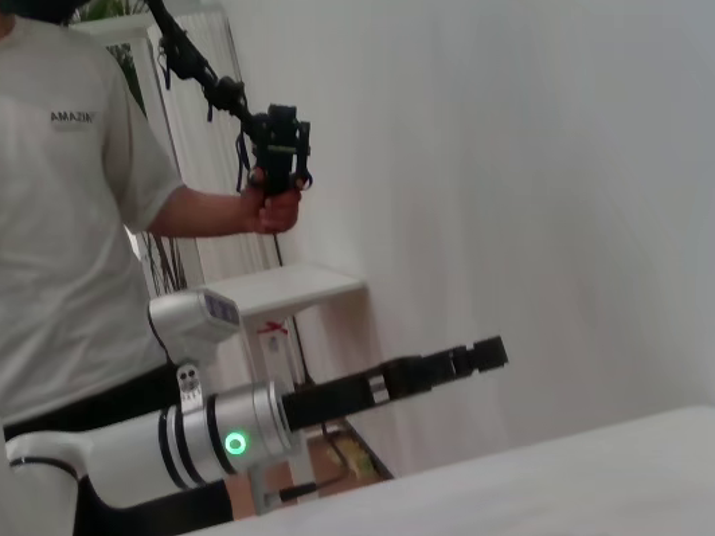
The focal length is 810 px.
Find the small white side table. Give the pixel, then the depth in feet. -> (299, 294), 7 feet
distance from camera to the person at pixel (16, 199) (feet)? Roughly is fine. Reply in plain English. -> The camera sees the person at pixel (16, 199) at a depth of 4 feet.
